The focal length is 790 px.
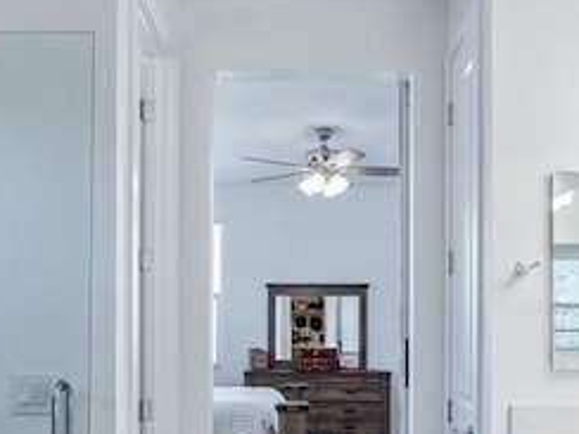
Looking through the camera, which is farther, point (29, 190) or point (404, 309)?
point (404, 309)

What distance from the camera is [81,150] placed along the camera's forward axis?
233cm

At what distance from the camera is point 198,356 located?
3272 mm

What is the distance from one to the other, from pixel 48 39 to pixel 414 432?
6.66 ft

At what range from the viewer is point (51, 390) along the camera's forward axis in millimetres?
2219

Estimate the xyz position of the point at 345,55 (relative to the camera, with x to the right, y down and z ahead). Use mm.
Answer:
(241, -669, 3489)

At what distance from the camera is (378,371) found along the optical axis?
712 cm

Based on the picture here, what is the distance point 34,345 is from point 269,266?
17.6 feet

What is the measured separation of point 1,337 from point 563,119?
1.86 metres

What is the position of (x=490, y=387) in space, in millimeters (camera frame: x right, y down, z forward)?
(645, 552, 2471)

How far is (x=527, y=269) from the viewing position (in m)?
2.51

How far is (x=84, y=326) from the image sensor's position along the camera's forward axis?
2.25 meters

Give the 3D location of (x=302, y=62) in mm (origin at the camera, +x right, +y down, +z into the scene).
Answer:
(59, -637, 3481)

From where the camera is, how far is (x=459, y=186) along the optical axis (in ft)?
10.0

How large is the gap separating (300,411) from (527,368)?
197 centimetres

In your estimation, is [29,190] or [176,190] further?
[176,190]

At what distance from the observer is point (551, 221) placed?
2544mm

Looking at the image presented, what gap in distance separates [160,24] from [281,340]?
474cm

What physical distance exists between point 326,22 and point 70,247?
1.71m

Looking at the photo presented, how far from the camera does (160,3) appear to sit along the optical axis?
9.95ft
